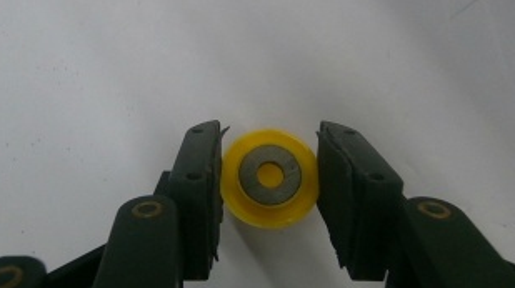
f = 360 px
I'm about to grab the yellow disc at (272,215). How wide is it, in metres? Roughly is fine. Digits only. 0.02
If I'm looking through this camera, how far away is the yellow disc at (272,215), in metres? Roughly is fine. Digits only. 0.09
